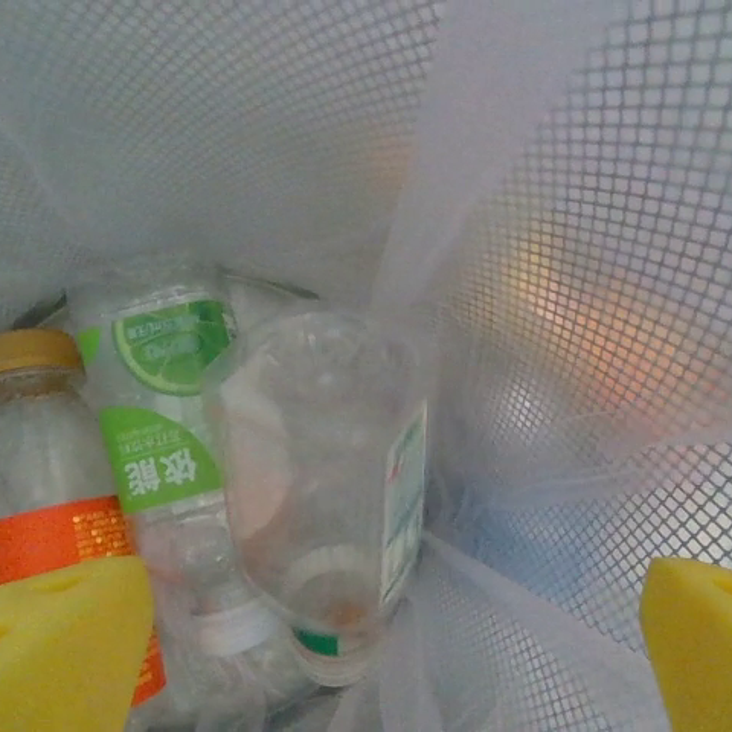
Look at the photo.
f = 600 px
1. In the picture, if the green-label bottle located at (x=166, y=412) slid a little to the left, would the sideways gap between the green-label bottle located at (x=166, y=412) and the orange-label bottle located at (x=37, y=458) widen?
no
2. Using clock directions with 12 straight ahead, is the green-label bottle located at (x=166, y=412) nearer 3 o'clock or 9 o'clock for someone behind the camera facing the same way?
9 o'clock
